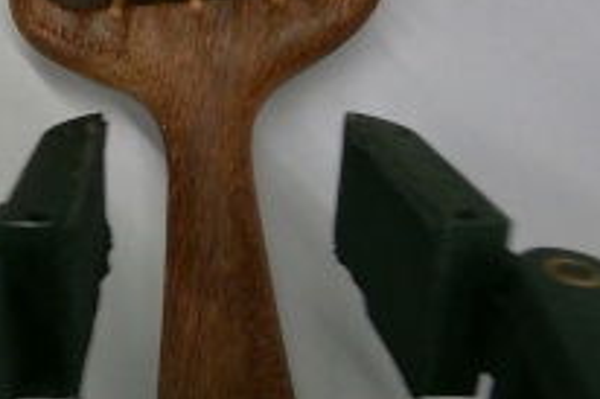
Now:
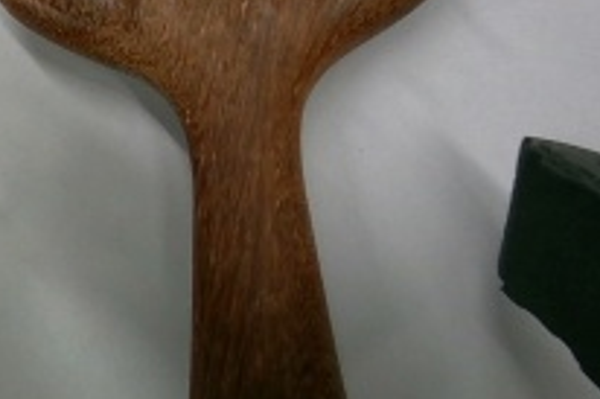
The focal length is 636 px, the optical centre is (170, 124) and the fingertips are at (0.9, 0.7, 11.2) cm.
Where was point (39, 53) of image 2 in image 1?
[48, 78]
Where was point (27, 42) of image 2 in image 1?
[40, 68]
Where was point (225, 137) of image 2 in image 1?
[192, 138]
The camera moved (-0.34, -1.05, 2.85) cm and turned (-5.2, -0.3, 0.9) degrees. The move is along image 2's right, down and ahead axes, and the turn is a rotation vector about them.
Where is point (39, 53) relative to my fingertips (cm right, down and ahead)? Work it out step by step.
Same point in image 1: (48, 78)
Lens distortion: small
Without the rotation = (48, 78) rotated by (5.2, 0.3, -0.9) degrees = (49, 21)
Shift in y = 21 - 53 = -32 px
Pixels from centre = 21 - 124 = -103 px
Depth = (focal length * move down - pixels from centre * move ahead) / shift = (636 * (-1.05) - (-103) * 2.85) / (-32) = (-667.8 - (-293.55)) / (-32) = -374.25 / (-32) = 11.7 cm
Right of the camera = (x - centre x) * depth / focal length = (39 - 170) * 11.7 / 636 = -2.4 cm
Down from the camera = (y - centre y) * depth / focal length = (53 - 124) * 11.7 / 636 = -1.3 cm
From the fingertips = (right, down, depth) - fingertips = (-2.4, -1.3, 11.7) - (0.9, 0.7, 11.2) = (-3.3, -2.0, 0.5) cm
If I closed now, would that point be between the fingertips? maybe
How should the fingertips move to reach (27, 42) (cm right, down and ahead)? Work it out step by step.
Same point in image 1: (40, 68)
Lens distortion: small
Without the rotation = (40, 68) rotated by (5.2, 0.3, -0.9) degrees = (41, 11)
Shift in y = 11 - 42 = -31 px
Pixels from centre = 11 - 124 = -113 px
Depth = (focal length * move down - pixels from centre * move ahead) / shift = (636 * (-1.05) - (-113) * 2.85) / (-31) = (-667.8 - (-322.05)) / (-31) = -345.75 / (-31) = 11.2 cm
Right of the camera = (x - centre x) * depth / focal length = (27 - 170) * 11.2 / 636 = -2.5 cm
Down from the camera = (y - centre y) * depth / focal length = (42 - 124) * 11.2 / 636 = -1.4 cm
From the fingertips = (right, down, depth) - fingertips = (-2.5, -1.4, 11.2) - (0.9, 0.7, 11.2) = (-3.4, -2.1, 0.0) cm
If I closed now, would that point be between the fingertips? no
